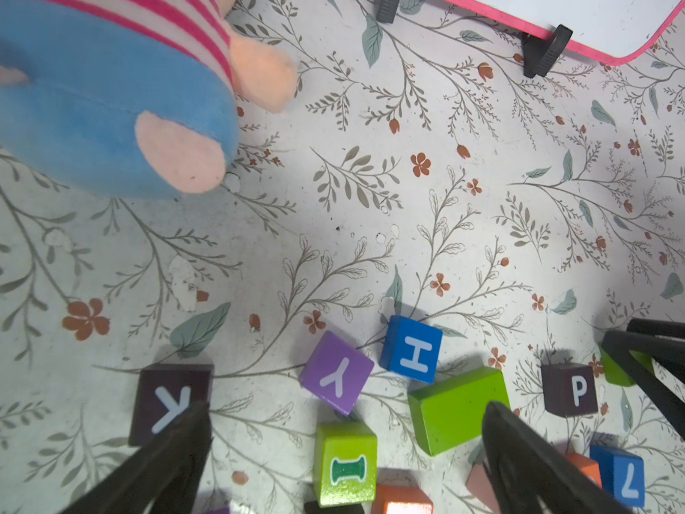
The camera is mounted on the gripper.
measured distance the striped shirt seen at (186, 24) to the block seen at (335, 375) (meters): 0.154
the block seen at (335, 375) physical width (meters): 0.032
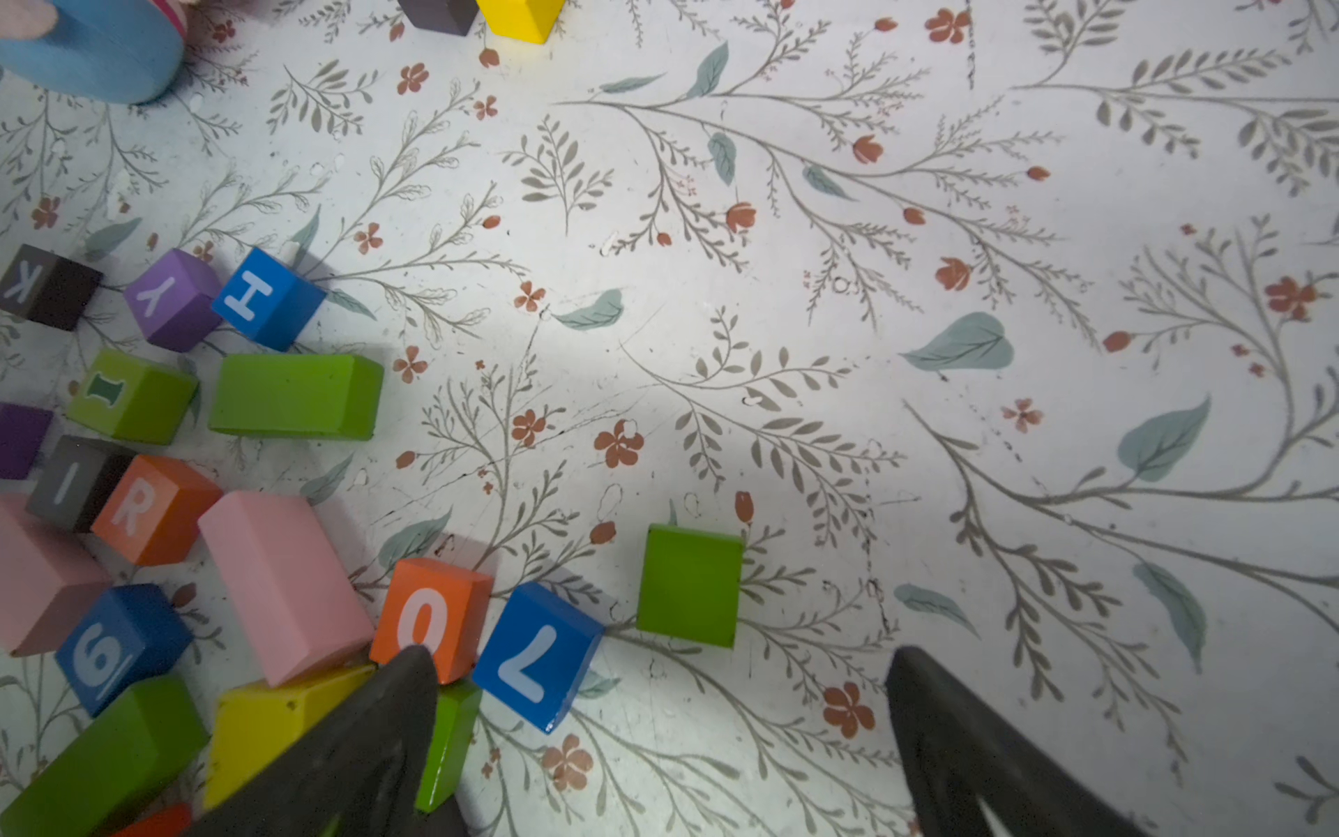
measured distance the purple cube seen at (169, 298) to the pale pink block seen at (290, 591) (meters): 0.142
